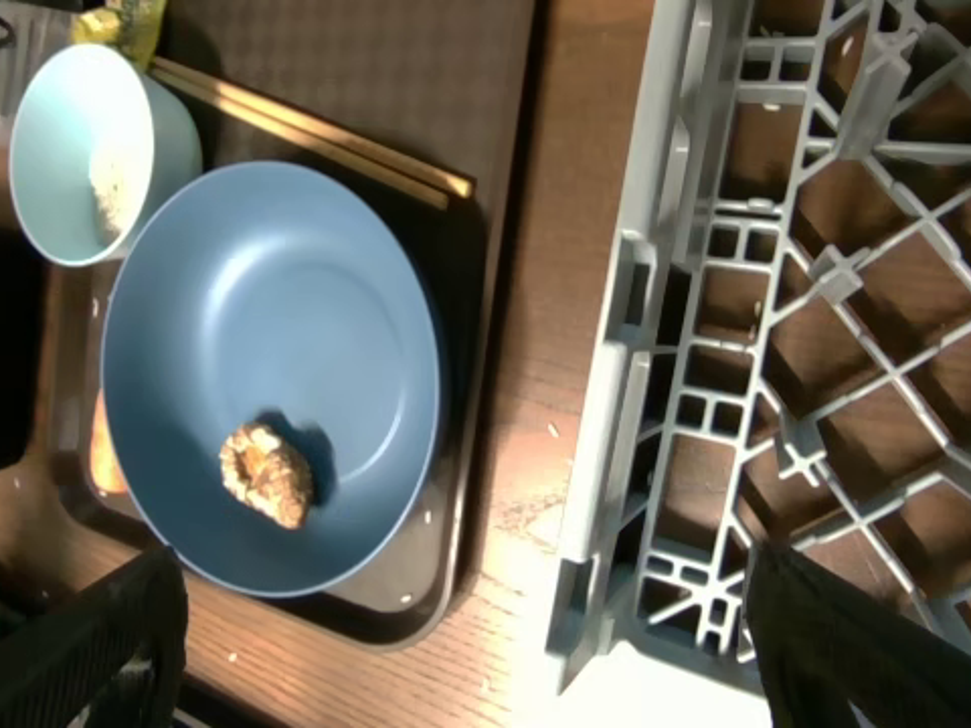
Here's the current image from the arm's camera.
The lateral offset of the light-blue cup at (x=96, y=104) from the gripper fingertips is 22.6 centimetres left.
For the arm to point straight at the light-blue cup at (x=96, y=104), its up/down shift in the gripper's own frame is 4.9 centimetres up.
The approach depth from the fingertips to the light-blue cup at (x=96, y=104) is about 34.0 centimetres.
